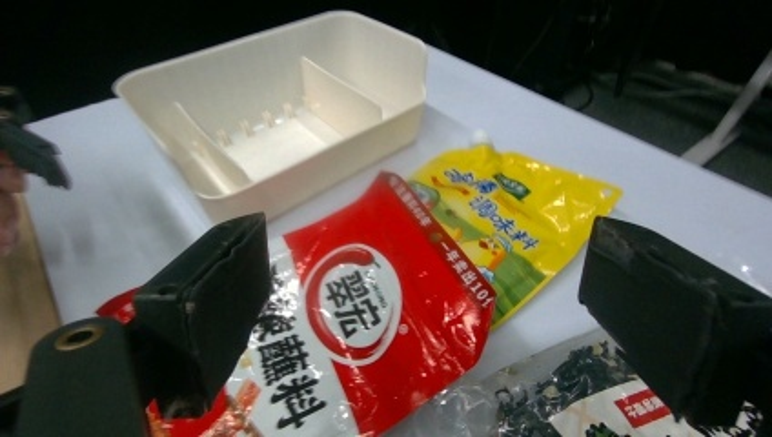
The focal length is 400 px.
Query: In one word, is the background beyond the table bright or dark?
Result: Dark
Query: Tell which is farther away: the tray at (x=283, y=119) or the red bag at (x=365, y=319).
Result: tray
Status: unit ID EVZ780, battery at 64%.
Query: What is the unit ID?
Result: The unit ID is EVZ780.
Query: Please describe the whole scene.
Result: Several printed food packages lie on a pale table, next to an open plastic container with dividers inside. Two black gripper fingers reach in from the left and right sides. Part of a hand shows at the left edge.
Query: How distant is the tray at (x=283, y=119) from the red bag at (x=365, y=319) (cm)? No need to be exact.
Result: 27
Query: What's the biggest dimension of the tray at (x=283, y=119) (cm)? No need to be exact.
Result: 25
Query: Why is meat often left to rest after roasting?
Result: Resting lets the juices settle, so less liquid runs out when the meat is cut.
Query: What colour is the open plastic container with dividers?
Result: Off-white or cream
